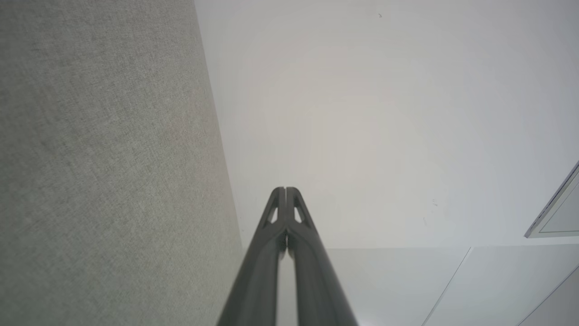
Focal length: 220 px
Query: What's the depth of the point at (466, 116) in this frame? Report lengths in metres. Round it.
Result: 0.47m
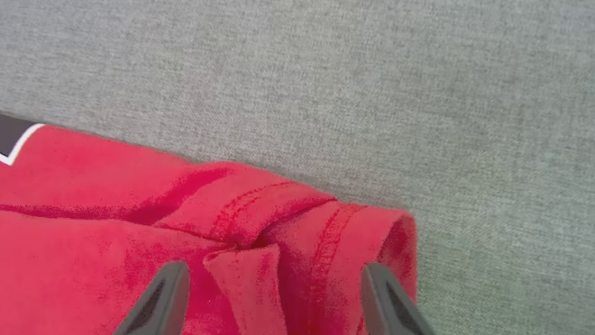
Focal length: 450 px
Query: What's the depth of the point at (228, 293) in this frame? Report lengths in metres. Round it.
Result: 0.11m
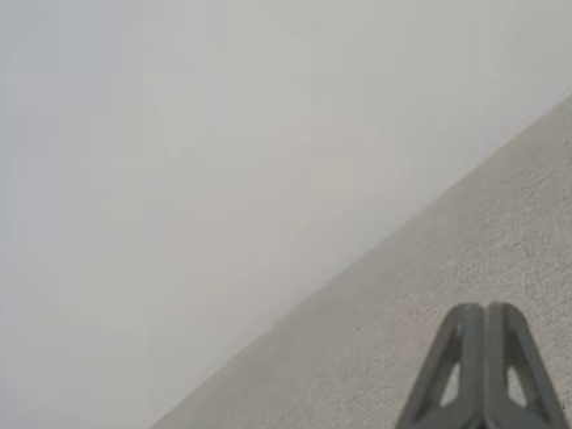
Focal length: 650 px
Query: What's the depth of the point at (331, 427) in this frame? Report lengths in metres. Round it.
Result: 0.36m
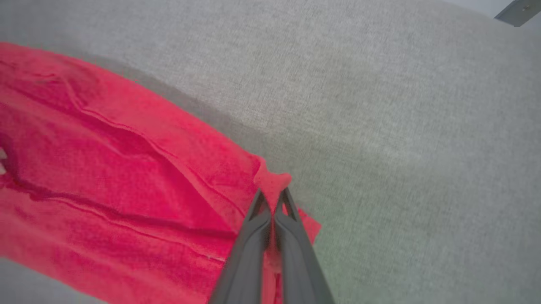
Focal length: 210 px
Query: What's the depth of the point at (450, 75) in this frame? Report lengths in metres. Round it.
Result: 0.18m
